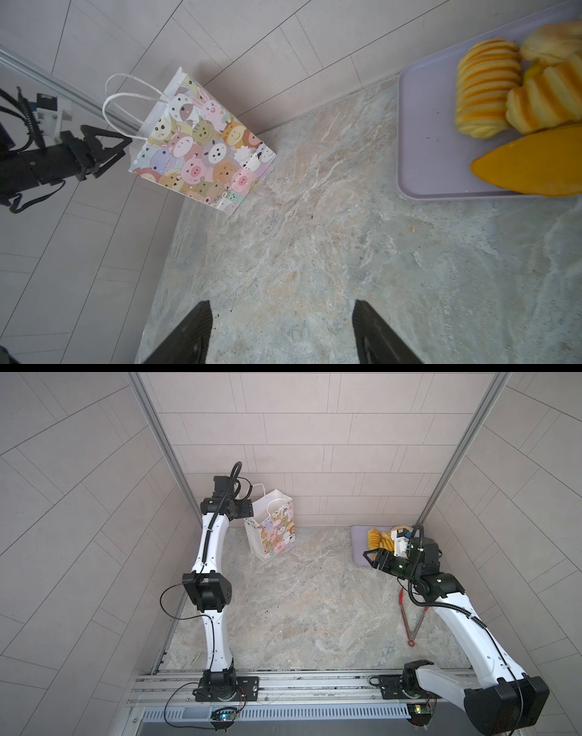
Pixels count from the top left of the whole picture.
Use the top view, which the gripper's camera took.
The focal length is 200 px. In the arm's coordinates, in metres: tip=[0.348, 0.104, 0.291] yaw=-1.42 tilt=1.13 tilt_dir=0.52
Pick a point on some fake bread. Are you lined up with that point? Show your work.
Fake bread: at (487, 91)
Where the gripper would land if it went straight down: (396, 321)
Error right in the image ~ 0.193 m
Error up in the image ~ 0.254 m
Image right, in the arm's axes = (cos(yaw), sin(yaw)) = (cos(-1.42), sin(-1.42)) = (0.150, -0.989)
Image up, in the arm's axes = (-sin(yaw), cos(yaw)) = (0.989, 0.150)
Move = error right * image right + error up * image up = 0.193 * (0.150, -0.989) + 0.254 * (0.989, 0.150) = (0.280, -0.153) m
Goal = tip + move = (0.348, 0.104) + (0.280, -0.153) = (0.628, -0.049) m
Length of the move = sqrt(0.280**2 + (-0.153)**2) = 0.319 m
Lined up (within 0.02 m)? 0.319 >= 0.02, so no
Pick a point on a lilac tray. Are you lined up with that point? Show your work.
Lilac tray: at (425, 142)
Where the gripper would land if it went straight down: (396, 321)
Error right in the image ~ 0.113 m
Error up in the image ~ 0.242 m
Image right, in the arm's axes = (cos(yaw), sin(yaw)) = (cos(-1.42), sin(-1.42)) = (0.150, -0.989)
Image up, in the arm's axes = (-sin(yaw), cos(yaw)) = (0.989, 0.150)
Move = error right * image right + error up * image up = 0.113 * (0.150, -0.989) + 0.242 * (0.989, 0.150) = (0.256, -0.075) m
Goal = tip + move = (0.348, 0.104) + (0.256, -0.075) = (0.604, 0.029) m
Length of the move = sqrt(0.256**2 + (-0.075)**2) = 0.267 m
Lined up (within 0.02 m)? 0.267 >= 0.02, so no
